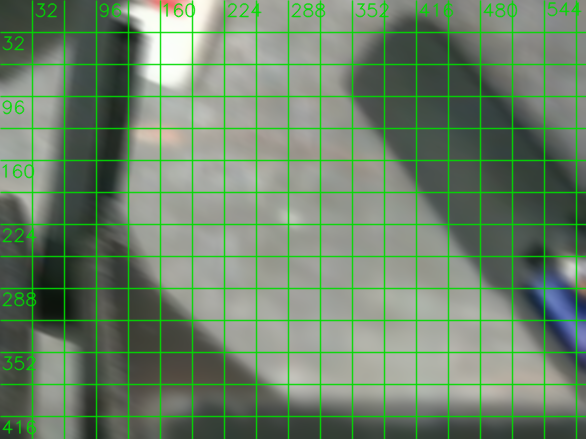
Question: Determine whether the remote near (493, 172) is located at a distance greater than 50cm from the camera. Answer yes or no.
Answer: No.

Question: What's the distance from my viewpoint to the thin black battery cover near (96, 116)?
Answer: 13.1cm.

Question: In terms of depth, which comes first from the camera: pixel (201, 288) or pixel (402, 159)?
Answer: Pixel (402, 159).

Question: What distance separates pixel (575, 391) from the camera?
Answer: 29.7cm.

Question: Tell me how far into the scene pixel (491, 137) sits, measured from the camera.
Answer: 32.0cm.

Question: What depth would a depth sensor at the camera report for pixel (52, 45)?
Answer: 23.6cm.

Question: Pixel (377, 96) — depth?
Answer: 35.0cm.

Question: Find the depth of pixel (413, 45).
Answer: 34.3cm.

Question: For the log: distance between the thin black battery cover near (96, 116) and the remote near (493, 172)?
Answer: 20.6cm.

